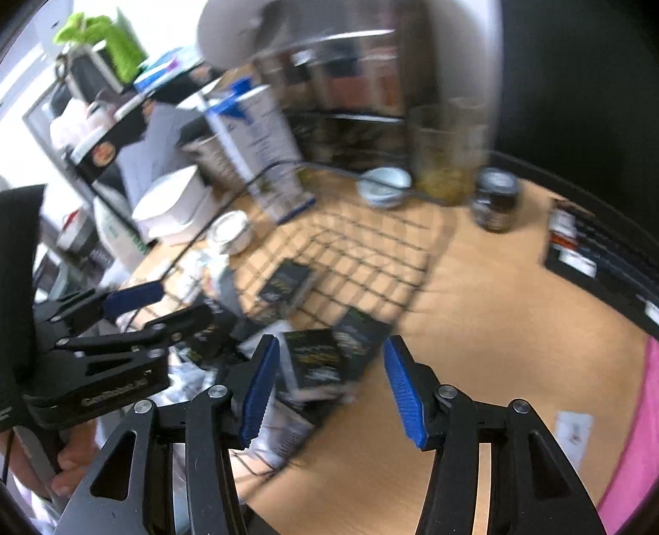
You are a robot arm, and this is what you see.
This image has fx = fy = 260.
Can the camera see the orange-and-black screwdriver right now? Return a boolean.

false

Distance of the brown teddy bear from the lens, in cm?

not visible

Point to a dark jar, then give the depth in cm.

[496, 200], 25.7 centimetres

